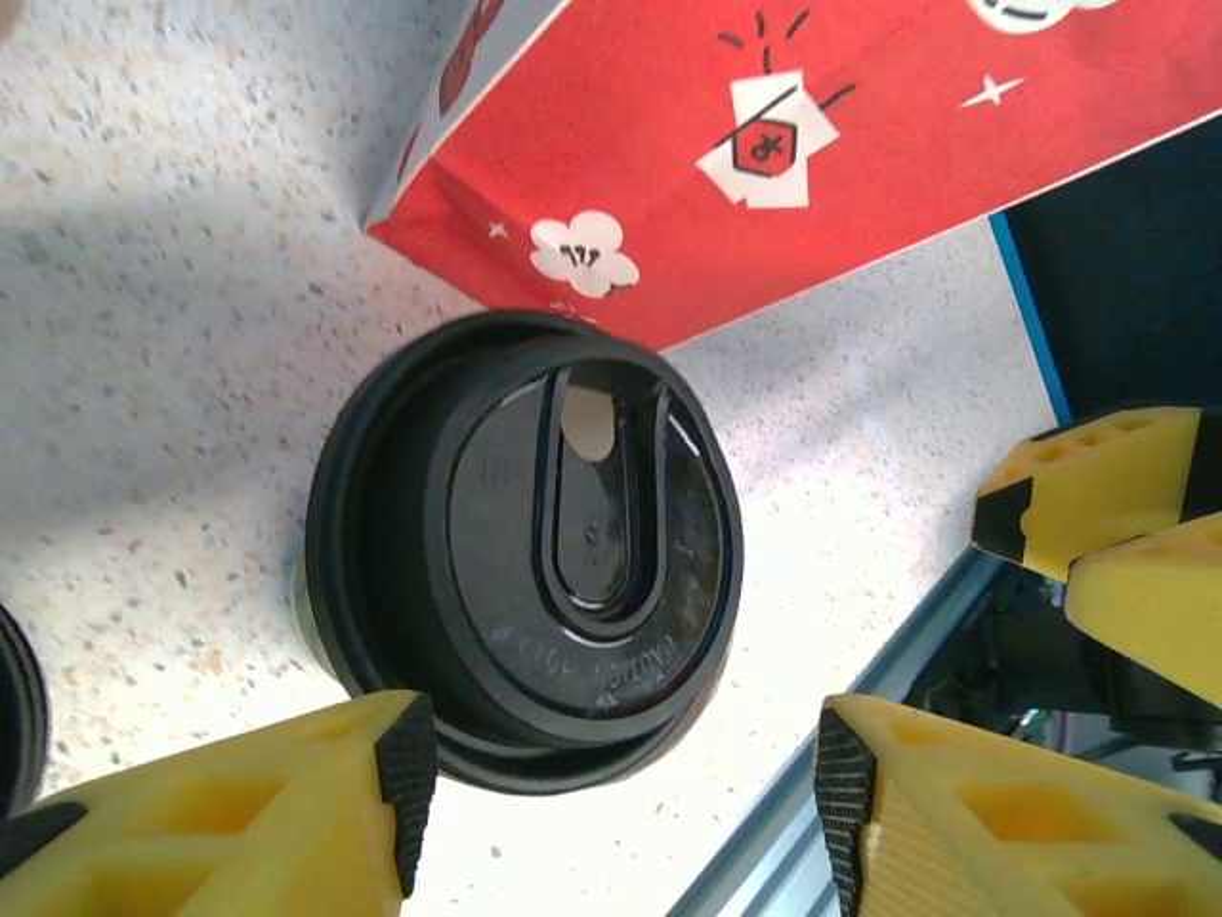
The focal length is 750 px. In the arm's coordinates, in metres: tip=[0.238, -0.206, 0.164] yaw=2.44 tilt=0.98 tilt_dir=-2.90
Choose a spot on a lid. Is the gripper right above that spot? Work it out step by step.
Lid: pixel (526, 545)
Spot straight below the gripper: (500, 716)
Gap right in the picture ≈ 0.003 m
Gap up in the picture ≈ 0.026 m
Picture right, in the arm's axes = (cos(yaw), sin(yaw)) = (cos(2.44), sin(2.44)) = (-0.764, 0.645)
Picture up, in the arm's axes = (-sin(yaw), cos(yaw)) = (-0.645, -0.764)
Move = gap right × picture right + gap up × picture up = 0.003 × (-0.764, 0.645) + 0.026 × (-0.645, -0.764) = (-0.019, -0.018) m
Goal = tip + move = (0.238, -0.206) + (-0.019, -0.018) = (0.219, -0.224) m
Length of the move = √((-0.019)² + (-0.018)²) = 0.026 m
Lined up (within 0.02 m)? 0.026 ≥ 0.02, so no
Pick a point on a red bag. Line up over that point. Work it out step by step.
Red bag: pixel (764, 132)
Spot straight below the gripper: (500, 716)
Gap right in the picture ≈ 0.064 m
Gap up in the picture ≈ 0.135 m
Picture right, in the arm's axes = (cos(yaw), sin(yaw)) = (cos(2.44), sin(2.44)) = (-0.764, 0.645)
Picture up, in the arm's axes = (-sin(yaw), cos(yaw)) = (-0.645, -0.764)
Move = gap right × picture right + gap up × picture up = 0.064 × (-0.764, 0.645) + 0.135 × (-0.645, -0.764) = (-0.136, -0.062) m
Goal = tip + move = (0.238, -0.206) + (-0.136, -0.062) = (0.102, -0.268) m
Length of the move = √((-0.136)² + (-0.062)²) = 0.149 m
Already lined up (within 0.02 m)? 0.149 ≥ 0.02, so no
